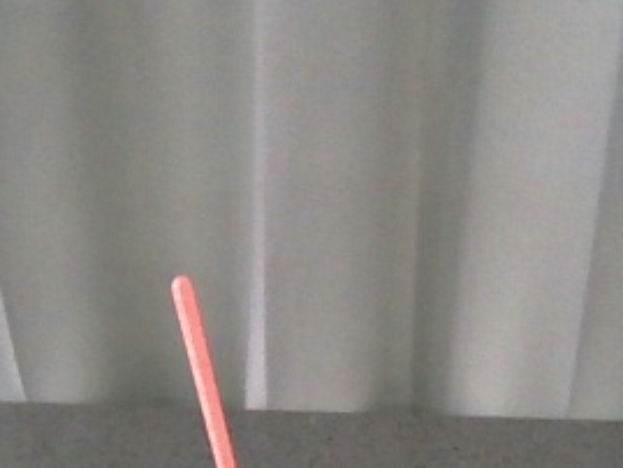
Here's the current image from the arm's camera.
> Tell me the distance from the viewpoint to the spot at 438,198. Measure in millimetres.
Around 603 millimeters
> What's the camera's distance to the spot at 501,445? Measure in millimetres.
Around 608 millimeters
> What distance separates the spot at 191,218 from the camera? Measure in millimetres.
Around 619 millimeters
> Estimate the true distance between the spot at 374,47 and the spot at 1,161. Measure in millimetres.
Around 234 millimeters
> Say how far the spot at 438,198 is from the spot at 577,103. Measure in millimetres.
Around 107 millimeters
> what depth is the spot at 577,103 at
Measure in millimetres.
Around 542 millimeters
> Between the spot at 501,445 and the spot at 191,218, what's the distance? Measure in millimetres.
Around 257 millimeters
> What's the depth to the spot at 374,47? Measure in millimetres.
Around 542 millimeters
